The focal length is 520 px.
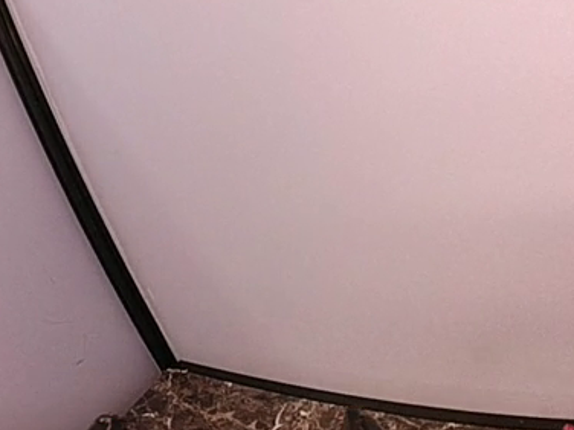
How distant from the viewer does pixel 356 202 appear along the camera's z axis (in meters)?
0.588

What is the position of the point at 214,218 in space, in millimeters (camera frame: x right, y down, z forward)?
(-100, 5, 721)

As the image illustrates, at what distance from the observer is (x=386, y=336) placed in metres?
0.673

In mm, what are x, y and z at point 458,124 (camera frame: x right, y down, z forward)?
(166, -84, 480)

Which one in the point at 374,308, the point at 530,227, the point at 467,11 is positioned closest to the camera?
the point at 467,11

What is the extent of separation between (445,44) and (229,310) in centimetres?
53.2

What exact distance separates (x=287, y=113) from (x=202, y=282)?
355 mm

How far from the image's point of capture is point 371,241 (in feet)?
1.990

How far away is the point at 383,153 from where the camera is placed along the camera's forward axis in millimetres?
539

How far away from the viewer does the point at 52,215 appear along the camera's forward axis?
0.819 m

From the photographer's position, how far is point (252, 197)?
26.18 inches

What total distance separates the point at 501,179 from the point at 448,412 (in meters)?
0.356

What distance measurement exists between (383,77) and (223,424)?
1.896 ft

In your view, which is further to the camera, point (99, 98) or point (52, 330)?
point (52, 330)

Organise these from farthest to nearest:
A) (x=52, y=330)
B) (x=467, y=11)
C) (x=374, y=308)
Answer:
1. (x=52, y=330)
2. (x=374, y=308)
3. (x=467, y=11)

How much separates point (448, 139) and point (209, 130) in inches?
11.64

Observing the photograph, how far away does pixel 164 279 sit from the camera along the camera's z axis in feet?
2.844

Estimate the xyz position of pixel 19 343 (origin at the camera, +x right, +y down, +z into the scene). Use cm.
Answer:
(-42.8, 21.7, 75.5)

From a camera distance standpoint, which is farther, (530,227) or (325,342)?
(325,342)

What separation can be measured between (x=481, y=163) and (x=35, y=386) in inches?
29.49

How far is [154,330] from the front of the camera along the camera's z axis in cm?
96.1

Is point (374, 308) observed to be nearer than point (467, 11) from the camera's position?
No

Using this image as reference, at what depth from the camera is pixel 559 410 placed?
590 millimetres
